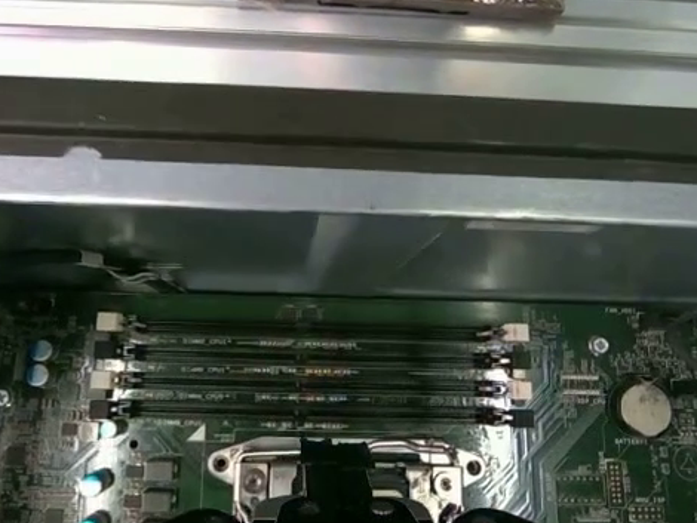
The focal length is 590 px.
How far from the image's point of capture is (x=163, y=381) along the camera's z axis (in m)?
0.218

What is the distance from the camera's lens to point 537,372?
0.786ft

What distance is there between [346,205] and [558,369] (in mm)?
184

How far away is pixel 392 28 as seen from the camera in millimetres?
284

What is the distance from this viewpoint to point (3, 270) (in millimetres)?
183

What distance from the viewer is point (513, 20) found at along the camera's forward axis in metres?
0.294

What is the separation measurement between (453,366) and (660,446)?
0.088 m

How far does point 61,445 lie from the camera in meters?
0.212

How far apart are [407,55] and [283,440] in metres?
0.186

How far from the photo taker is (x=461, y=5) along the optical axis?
11.24 inches

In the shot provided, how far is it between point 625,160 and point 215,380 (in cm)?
17.1

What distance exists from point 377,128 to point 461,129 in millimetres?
13

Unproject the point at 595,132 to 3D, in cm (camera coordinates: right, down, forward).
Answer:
(3.7, -1.9, 9.0)

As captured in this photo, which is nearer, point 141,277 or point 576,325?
point 141,277

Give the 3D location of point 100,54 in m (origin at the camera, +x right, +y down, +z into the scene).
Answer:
(-0.115, -0.096, 0.260)

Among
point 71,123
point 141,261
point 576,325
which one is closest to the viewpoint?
point 71,123

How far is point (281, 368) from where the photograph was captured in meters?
0.226

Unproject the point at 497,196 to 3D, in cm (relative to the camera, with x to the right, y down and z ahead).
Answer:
(2.2, -1.0, 8.8)

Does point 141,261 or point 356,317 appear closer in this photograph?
point 141,261

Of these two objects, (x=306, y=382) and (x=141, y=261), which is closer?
(x=141, y=261)

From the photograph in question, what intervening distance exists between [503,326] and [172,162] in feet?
0.556

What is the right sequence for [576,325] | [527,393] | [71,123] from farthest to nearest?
[576,325] → [527,393] → [71,123]

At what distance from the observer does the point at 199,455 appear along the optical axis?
0.217m
